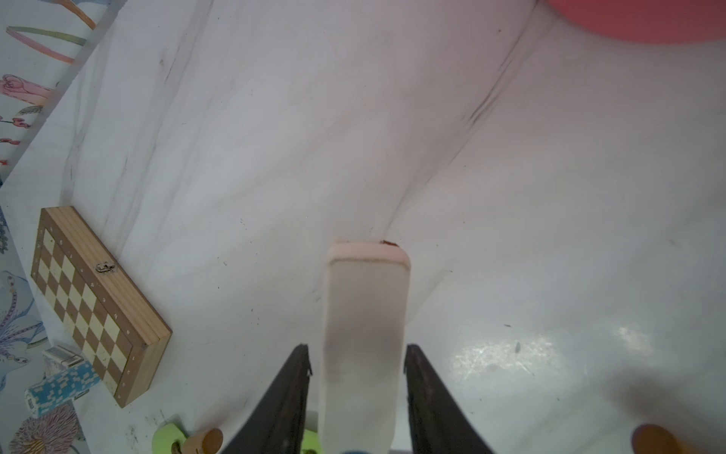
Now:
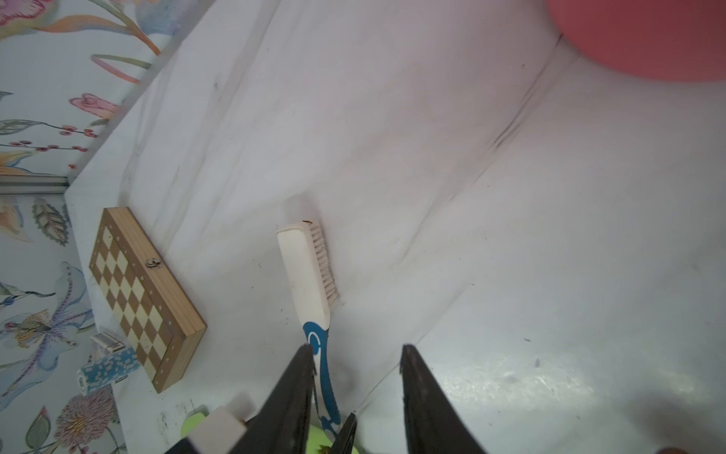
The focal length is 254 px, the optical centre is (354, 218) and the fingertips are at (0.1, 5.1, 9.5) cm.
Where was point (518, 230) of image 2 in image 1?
[496, 212]
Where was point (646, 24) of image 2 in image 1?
out of view
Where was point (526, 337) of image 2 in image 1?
[506, 323]
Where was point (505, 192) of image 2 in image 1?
[482, 172]
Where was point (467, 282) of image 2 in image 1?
[445, 268]
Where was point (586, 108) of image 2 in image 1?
[566, 77]
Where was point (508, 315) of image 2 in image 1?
[487, 301]
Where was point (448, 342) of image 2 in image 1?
[428, 331]
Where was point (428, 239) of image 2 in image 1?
[403, 226]
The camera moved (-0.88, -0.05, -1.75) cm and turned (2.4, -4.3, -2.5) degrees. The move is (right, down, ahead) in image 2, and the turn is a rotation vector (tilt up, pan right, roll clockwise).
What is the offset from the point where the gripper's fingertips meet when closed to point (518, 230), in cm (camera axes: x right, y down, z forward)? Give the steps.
Match in image 1: (496, 212)
Lens distortion: small
Corrected for the turn = (496, 212) rotated by (-2.4, 4.3, 2.5) degrees = (522, 230)
Shift in x = 522 − 518 = 4 px, too small to triangulate
Depth ≈ 17.3 cm
Right of the camera = (x − centre x) × depth ÷ focal length = (518 − 354) × 17.3 ÷ 254 = 11.2 cm
Down from the camera = (y − centre y) × depth ÷ focal length = (230 − 218) × 17.3 ÷ 254 = 0.8 cm
Offset = (right, down, depth) − fingertips = (11.2, 0.8, 17.3) − (0.1, 5.1, 9.5) = (11.1, -4.3, 7.8) cm
Would closing now pinch that exact spot? no
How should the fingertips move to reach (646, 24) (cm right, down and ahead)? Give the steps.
Match in image 1: out of view, so can't triangulate
Depth ≈ 13.0 cm
Right of the camera ≈ 15.0 cm
Down from the camera ≈ -9.3 cm
Offset = (right, down, depth) − fingertips = (15.0, -9.3, 13.0) − (0.1, 5.1, 9.5) = (14.9, -14.4, 3.5) cm
Would closing now pinch that exact spot? no
